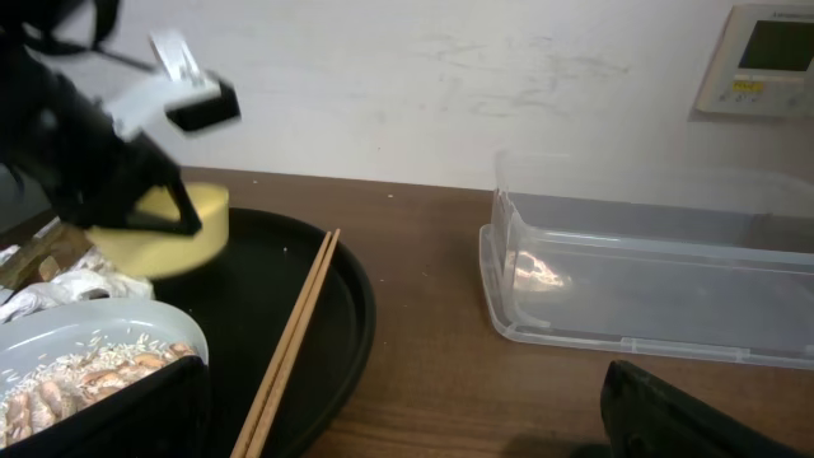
* **the crumpled napkin at [57, 291] side relative to gripper (left/right):** left
* **gripper approach distance the crumpled napkin at [57, 291] (mm):** 205
